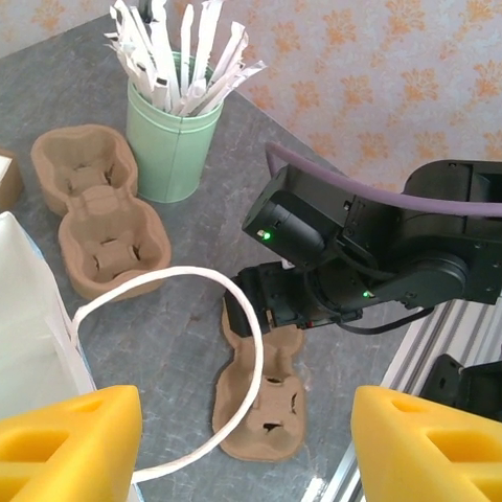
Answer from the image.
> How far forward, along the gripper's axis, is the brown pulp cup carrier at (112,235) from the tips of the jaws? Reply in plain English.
Moving straight along its axis, the tool tip reaches the level of the brown pulp cup carrier at (112,235) after 35.8 cm.
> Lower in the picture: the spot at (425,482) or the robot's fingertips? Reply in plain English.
In the picture, the spot at (425,482) appears lower than the robot's fingertips.
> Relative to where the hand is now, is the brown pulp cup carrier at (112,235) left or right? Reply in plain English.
To bring the tool in line with the brown pulp cup carrier at (112,235), nudge it left.
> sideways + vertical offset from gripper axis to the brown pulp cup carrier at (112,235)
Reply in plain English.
To line the gripper up with the brown pulp cup carrier at (112,235) in its own frame, it should move 15.3 cm left and 11.5 cm down.
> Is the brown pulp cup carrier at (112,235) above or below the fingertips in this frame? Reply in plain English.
The brown pulp cup carrier at (112,235) appears above the fingertips in the frame.
